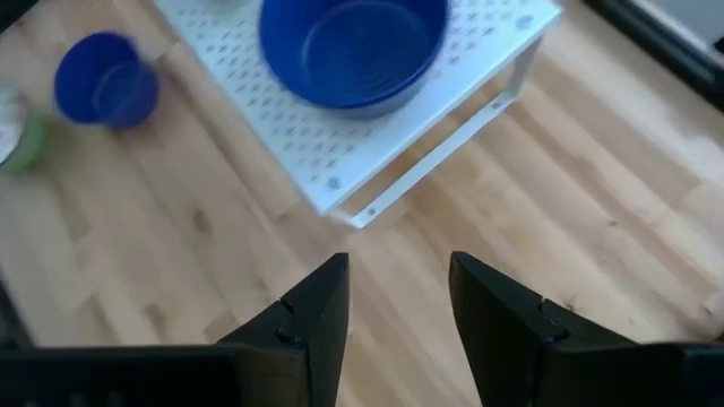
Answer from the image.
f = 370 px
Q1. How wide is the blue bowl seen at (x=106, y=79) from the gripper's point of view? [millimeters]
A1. 120 mm

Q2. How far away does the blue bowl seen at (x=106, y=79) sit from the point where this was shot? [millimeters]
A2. 478 mm

